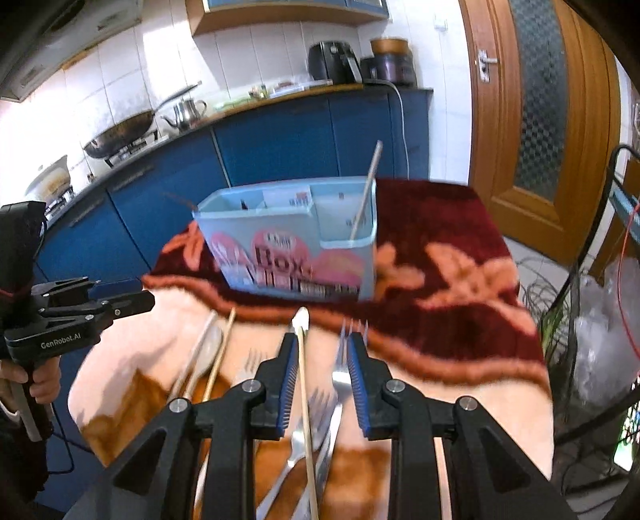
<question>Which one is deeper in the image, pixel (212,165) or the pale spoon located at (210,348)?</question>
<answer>pixel (212,165)</answer>
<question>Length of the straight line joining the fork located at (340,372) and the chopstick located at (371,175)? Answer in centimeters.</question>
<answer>17.8</answer>
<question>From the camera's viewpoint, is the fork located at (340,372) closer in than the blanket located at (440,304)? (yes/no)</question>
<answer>yes</answer>
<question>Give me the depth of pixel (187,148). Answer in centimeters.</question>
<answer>59.4</answer>
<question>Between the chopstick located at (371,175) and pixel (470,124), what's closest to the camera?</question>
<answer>chopstick located at (371,175)</answer>
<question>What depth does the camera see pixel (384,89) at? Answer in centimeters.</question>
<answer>87.4</answer>
